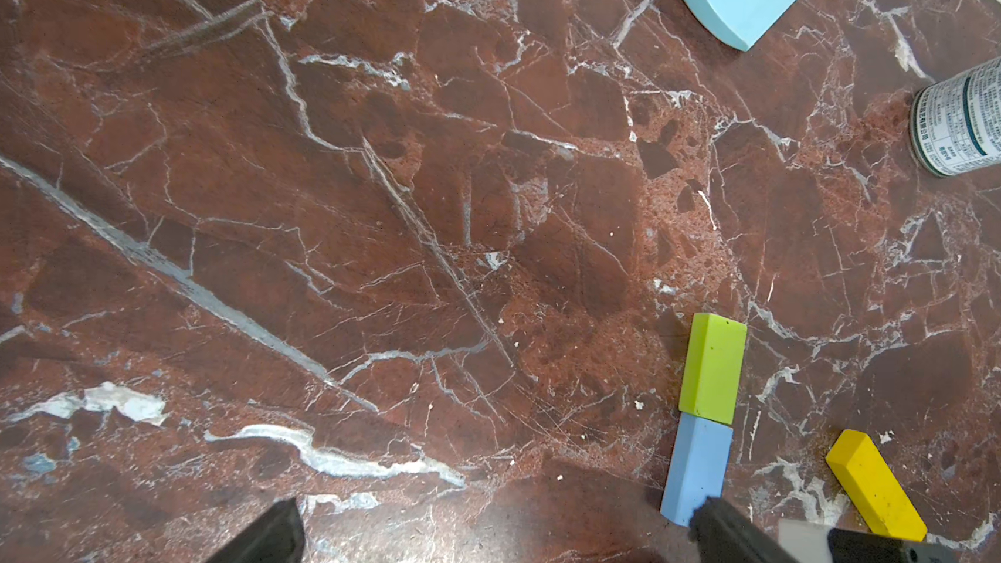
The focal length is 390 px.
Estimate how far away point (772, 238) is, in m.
0.280
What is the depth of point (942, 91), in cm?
31.1
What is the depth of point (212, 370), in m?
0.185
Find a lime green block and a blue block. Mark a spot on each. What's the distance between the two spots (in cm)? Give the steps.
Lime green block: pixel (718, 336), depth ≈ 24.5 cm
Blue block: pixel (695, 480), depth ≈ 23.5 cm
Gap in the image plane ≈ 8.2 cm
Depth gap = 24.5 − 23.5 = 1.0 cm
Total distance = √(gap in the image plane² + depth gap²) = √(8.2² + 1.0²) = 8.3 cm
